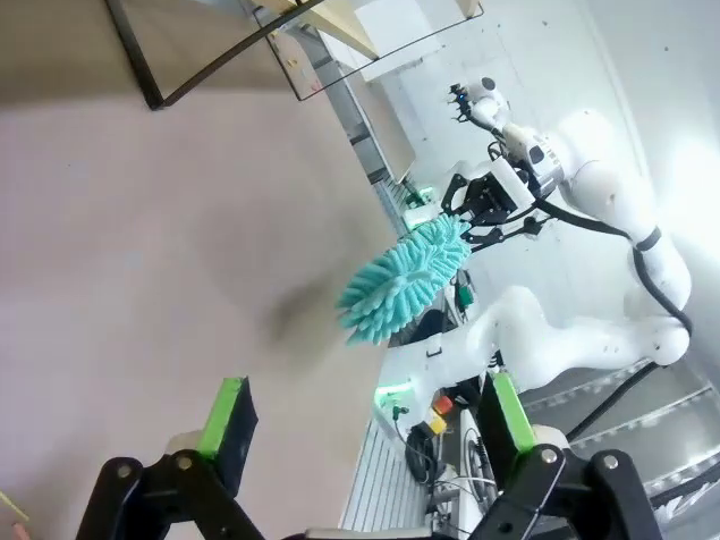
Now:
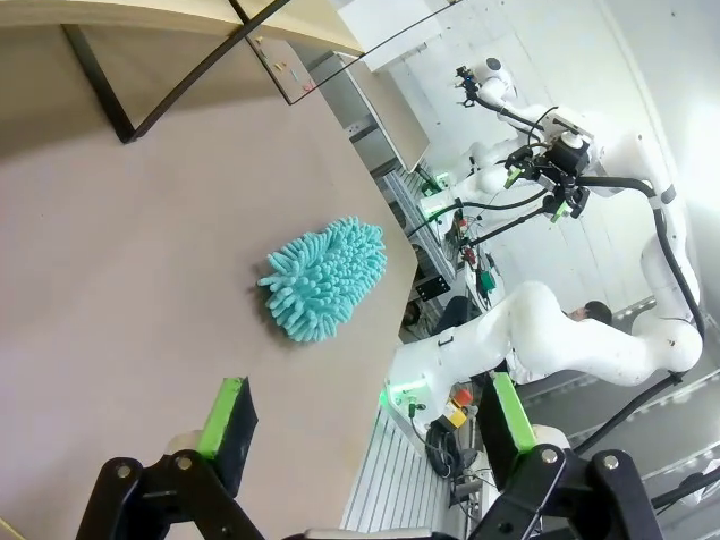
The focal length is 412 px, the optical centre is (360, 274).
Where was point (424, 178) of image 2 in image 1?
[409, 191]
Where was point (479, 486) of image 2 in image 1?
[454, 494]
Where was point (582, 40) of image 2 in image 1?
[573, 67]
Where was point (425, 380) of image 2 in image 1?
[411, 384]
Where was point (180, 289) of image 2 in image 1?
[201, 261]
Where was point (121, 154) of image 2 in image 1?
[147, 121]
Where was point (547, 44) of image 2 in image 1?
[538, 69]
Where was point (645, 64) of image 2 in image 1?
[634, 94]
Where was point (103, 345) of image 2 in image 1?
[124, 306]
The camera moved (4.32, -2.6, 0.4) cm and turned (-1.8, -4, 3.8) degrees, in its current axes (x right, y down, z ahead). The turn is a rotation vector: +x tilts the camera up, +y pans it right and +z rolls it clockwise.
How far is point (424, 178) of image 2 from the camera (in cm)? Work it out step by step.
In image 1: (409, 191)
Lens distortion: small
With the camera's turn undone = (409, 191) rotated by (1.8, 4, -3.8) degrees = (433, 172)
Parallax in x = 433 - 424 = 9 px, too small to triangulate
Estimated depth ~ 222.6 cm
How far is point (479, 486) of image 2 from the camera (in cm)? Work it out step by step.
In image 1: (454, 494)
Lens distortion: too large to triangulate
Estimated depth ~ 90.5 cm
